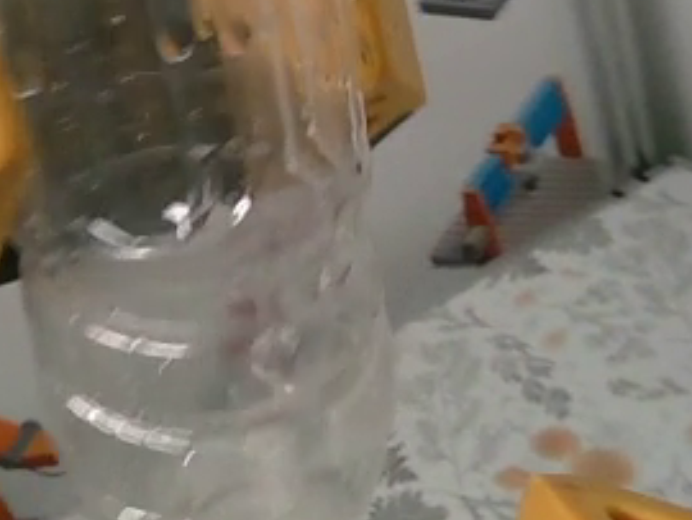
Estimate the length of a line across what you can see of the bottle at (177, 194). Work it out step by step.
Actual size ≈ 5.2 cm
Edges: (20, 242), (368, 136)
Size in pixels = √((368 − 20)² + (242 − 136)²) = 364 px
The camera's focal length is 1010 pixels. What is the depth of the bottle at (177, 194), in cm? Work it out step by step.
Depth = focal length × actual size ÷ size in pixels = 1010 × 5.2 ÷ 364 = 14.4 cm
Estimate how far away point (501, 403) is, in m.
0.720
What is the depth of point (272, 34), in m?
0.132
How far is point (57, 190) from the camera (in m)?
0.135
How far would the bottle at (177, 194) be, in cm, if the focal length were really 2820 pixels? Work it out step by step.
Depth = focal length × actual size ÷ size in pixels = 2820 × 5.2 ÷ 364 = 40.3 cm
